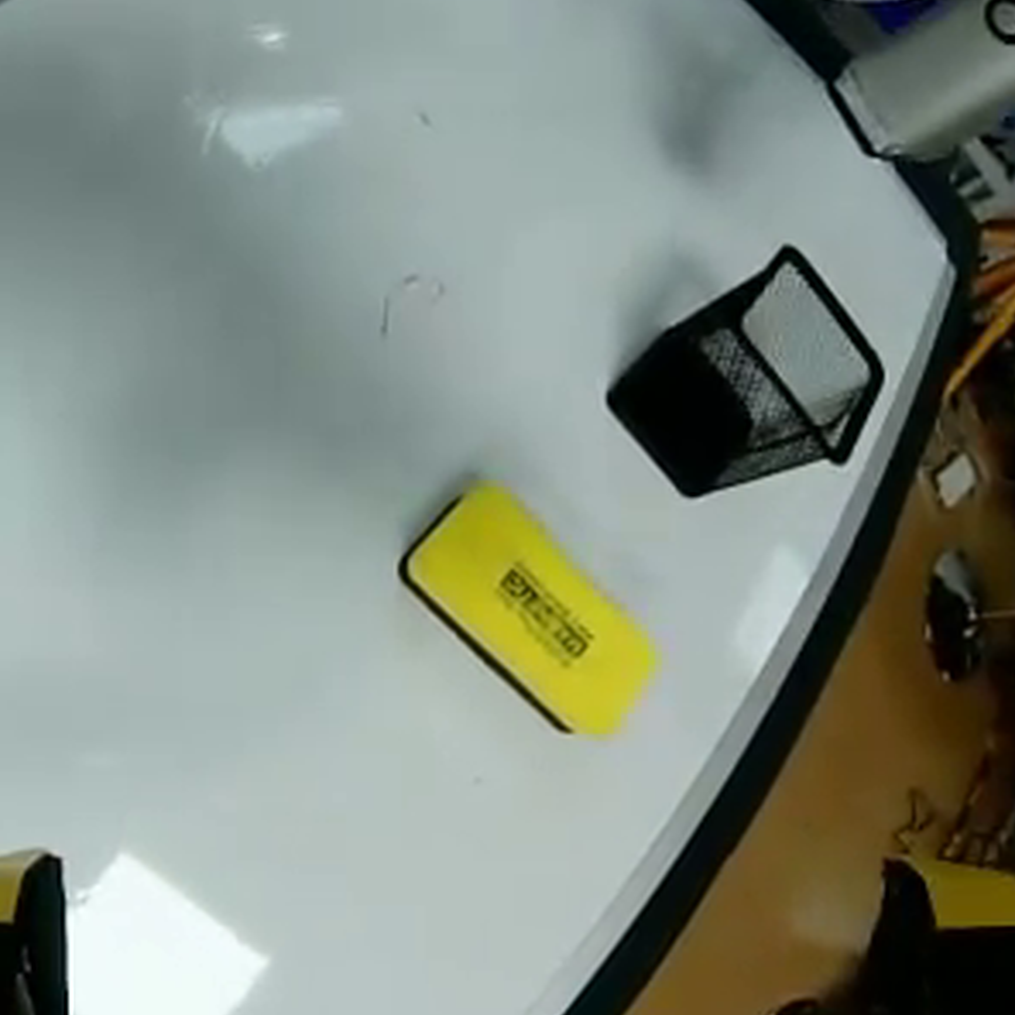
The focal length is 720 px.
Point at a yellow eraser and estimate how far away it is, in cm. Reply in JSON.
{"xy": [492, 574], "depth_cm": 27.9}
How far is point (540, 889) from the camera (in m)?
0.296
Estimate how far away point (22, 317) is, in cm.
24.3
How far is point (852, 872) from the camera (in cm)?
143.6
